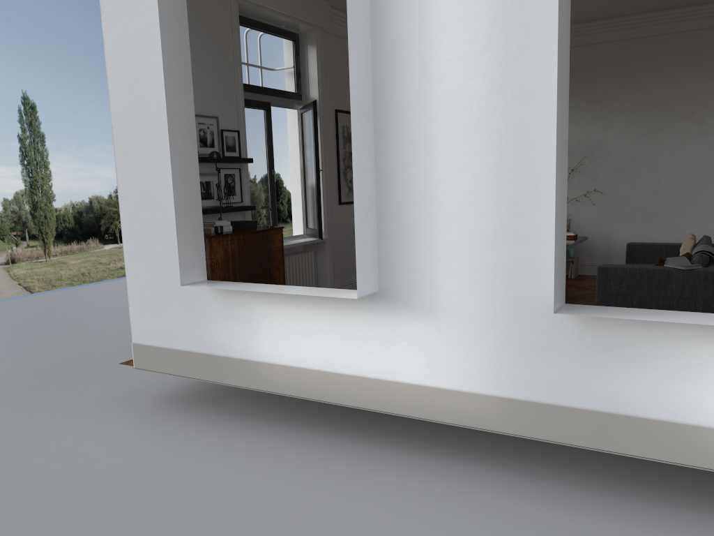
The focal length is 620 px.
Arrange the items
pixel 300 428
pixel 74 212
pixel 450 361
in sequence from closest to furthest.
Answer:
pixel 450 361 → pixel 300 428 → pixel 74 212

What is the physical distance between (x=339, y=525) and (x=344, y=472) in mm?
694

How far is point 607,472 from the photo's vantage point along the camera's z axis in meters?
4.30

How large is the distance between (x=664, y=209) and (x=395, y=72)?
23.3ft

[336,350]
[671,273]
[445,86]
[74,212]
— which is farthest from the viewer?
[74,212]

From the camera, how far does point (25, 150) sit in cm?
825

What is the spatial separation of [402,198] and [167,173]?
2.22 meters

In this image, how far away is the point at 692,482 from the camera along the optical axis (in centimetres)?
411

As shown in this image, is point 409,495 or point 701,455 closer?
point 701,455

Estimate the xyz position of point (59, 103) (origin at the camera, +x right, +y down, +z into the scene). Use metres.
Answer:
(-4.16, -2.48, 8.64)

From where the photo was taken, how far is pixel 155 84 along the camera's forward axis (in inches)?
202

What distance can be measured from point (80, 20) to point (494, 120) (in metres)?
7.52

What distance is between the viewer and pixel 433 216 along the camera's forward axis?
4071mm

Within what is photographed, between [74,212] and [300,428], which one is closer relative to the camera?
[300,428]

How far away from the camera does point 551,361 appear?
12.5ft

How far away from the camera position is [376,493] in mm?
4119

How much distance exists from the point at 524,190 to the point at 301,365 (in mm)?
2172

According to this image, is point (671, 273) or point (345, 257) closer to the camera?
point (671, 273)

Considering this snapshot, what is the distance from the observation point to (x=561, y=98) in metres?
3.38

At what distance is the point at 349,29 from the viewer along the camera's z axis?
387 centimetres

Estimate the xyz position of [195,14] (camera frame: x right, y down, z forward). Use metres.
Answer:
(-1.64, -2.71, 6.28)

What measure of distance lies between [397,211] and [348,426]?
2.03 m

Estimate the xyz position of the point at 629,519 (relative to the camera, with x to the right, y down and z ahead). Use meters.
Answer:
(1.63, 1.42, 3.70)
